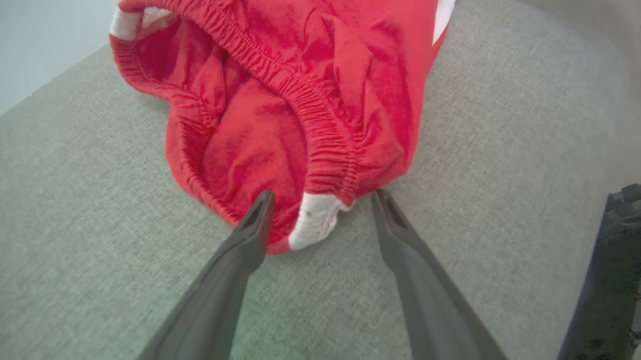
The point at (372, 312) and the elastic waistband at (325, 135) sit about seventy-five millimetres from each other.
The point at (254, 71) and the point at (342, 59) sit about fifty-two millimetres from each other.
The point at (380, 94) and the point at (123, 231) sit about one hundred forty-two millimetres from each other.
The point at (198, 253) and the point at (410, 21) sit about one hundred fifty-seven millimetres from each other.
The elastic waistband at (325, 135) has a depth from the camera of one hundred one millimetres.
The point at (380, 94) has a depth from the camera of one hundred fourteen millimetres.
